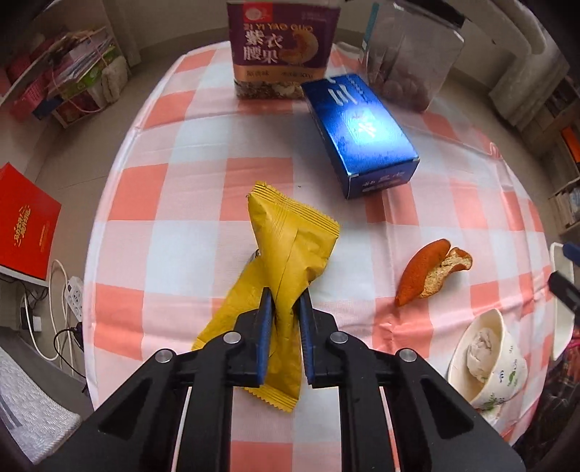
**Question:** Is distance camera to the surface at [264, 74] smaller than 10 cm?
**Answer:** nope

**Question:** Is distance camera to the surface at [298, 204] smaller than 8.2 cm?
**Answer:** nope

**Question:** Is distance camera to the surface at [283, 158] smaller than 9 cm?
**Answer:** nope

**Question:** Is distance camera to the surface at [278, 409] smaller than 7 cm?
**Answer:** nope

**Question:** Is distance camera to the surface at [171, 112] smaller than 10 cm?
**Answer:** nope

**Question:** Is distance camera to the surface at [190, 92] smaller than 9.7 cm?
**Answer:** nope

